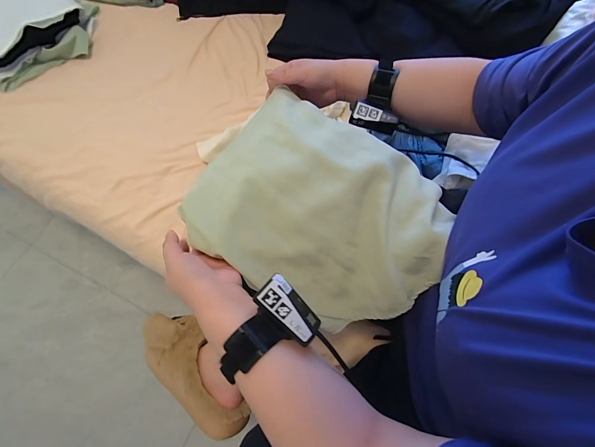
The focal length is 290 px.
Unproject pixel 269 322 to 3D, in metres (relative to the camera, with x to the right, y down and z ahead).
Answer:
(-0.028, 0.099, 0.292)

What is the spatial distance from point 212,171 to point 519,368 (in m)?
0.339

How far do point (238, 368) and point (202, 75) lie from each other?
64.5cm

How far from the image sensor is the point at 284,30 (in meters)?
0.699

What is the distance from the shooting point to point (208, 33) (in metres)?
0.699

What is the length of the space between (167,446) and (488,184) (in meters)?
1.048

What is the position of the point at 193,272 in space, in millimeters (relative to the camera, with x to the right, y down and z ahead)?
(-112, 52, 312)

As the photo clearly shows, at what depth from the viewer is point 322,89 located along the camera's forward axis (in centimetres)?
44.5

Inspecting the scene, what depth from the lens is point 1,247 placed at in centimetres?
106.9

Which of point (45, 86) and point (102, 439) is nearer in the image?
point (45, 86)

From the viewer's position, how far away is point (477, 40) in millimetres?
539

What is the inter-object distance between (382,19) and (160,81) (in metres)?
0.517

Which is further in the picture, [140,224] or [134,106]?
[134,106]

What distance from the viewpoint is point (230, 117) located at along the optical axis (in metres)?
0.643

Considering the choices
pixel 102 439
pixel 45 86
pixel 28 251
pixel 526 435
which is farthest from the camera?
pixel 28 251

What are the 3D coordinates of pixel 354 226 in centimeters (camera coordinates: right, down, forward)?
(7.2, 0.4, 36.2)

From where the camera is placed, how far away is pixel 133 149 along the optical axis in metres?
0.601

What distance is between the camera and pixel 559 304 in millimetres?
185

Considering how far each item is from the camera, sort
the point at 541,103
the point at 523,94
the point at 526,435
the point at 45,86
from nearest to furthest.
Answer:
the point at 526,435 → the point at 541,103 → the point at 523,94 → the point at 45,86

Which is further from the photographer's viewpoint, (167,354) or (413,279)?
(167,354)

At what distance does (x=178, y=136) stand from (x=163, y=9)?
0.378m

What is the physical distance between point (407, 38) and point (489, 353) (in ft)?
2.062

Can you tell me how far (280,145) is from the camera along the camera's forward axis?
1.213 ft
